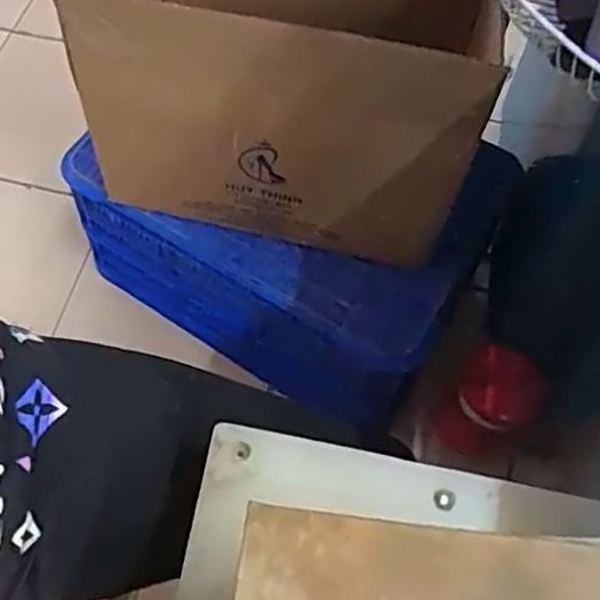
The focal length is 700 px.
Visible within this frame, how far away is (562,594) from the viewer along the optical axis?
286 mm

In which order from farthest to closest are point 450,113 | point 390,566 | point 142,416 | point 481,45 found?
1. point 450,113
2. point 481,45
3. point 142,416
4. point 390,566

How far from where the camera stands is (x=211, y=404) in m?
0.522

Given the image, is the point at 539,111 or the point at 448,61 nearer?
the point at 448,61

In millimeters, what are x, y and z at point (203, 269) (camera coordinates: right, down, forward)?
(-137, -44, 985)

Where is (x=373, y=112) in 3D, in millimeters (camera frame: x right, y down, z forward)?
(74, -190, 706)

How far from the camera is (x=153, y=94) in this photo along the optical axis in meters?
0.746

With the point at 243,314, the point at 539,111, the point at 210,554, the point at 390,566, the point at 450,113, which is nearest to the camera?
the point at 390,566

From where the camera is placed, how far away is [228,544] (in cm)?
43.2

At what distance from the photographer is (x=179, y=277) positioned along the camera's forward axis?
104.8 cm

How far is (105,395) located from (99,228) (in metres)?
0.607

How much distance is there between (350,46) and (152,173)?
1.160 ft

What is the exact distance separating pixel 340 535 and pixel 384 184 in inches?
23.11

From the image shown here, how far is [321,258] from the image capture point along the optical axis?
93.9 centimetres

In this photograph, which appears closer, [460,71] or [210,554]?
[210,554]

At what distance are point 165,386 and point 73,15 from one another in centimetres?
39.9

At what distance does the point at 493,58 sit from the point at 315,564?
0.486m

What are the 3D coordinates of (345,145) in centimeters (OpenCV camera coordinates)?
(5.0, -16.9, 76.2)

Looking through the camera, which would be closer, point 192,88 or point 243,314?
point 192,88

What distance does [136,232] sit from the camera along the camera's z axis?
1003mm

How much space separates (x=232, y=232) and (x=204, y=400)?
0.456m

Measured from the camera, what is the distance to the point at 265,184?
841mm

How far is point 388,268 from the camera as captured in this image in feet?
3.040
